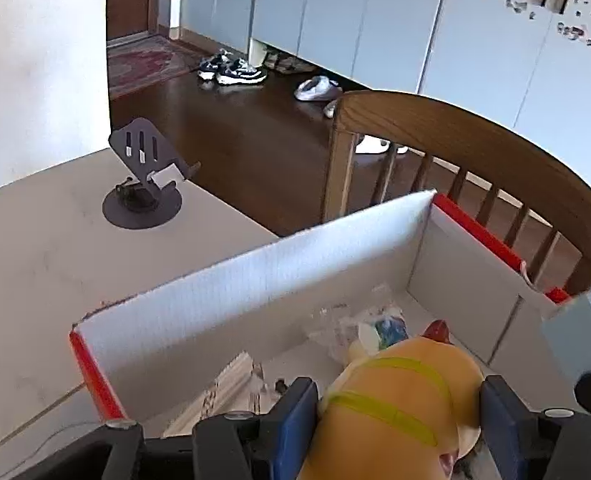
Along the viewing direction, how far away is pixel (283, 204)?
1.78 metres
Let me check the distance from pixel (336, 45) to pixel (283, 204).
0.83 metres
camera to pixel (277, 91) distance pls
2.44 metres
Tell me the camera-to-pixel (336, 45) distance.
2.18 metres
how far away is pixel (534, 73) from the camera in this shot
1.64 metres
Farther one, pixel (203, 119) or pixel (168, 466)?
Pixel (203, 119)
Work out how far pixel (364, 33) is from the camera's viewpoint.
2.05 metres
